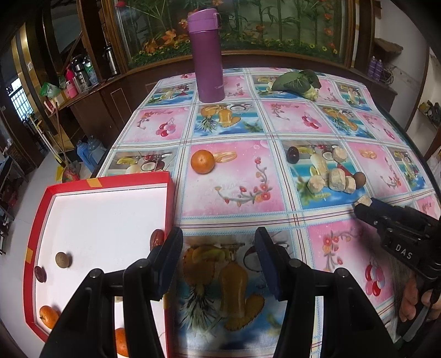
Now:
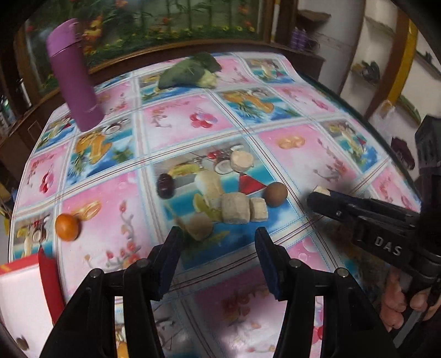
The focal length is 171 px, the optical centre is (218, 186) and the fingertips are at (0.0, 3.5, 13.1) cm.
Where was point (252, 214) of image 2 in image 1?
[347, 185]
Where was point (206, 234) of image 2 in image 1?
[319, 189]
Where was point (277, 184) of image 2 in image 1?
[361, 173]
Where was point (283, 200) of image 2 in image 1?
[361, 185]
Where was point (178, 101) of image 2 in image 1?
[290, 103]
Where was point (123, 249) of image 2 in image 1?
[257, 187]
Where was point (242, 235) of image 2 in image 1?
[337, 198]
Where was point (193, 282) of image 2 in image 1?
[307, 219]
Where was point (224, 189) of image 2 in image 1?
[329, 169]
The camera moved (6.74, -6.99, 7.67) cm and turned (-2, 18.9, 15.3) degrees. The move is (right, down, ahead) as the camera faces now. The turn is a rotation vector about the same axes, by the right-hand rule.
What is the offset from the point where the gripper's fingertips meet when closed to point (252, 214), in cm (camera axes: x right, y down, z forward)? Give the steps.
Match in image 1: (347, 185)
Lens distortion: too large to triangulate
Estimated depth ≈ 14.5 cm
Right of the camera = (x - centre x) × depth / focal length = (252 - 218) × 14.5 / 171 = 2.9 cm
Down from the camera = (y - centre y) × depth / focal length = (214 - 186) × 14.5 / 171 = 2.4 cm
Offset = (right, down, depth) - fingertips = (2.9, 2.4, 14.5) - (0.0, 3.5, 13.1) = (2.9, -1.1, 1.4) cm
Between the fingers? no
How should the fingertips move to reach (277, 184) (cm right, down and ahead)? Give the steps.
Match in image 1: (361, 173)
Lens distortion: too large to triangulate
Estimated depth ≈ 15.8 cm
Right of the camera = (x - centre x) × depth / focal length = (277 - 218) × 15.8 / 171 = 5.5 cm
Down from the camera = (y - centre y) × depth / focal length = (184 - 186) × 15.8 / 171 = -0.2 cm
Offset = (right, down, depth) - fingertips = (5.5, -0.2, 15.8) - (0.0, 3.5, 13.1) = (5.5, -3.7, 2.7) cm
Between the fingers? no
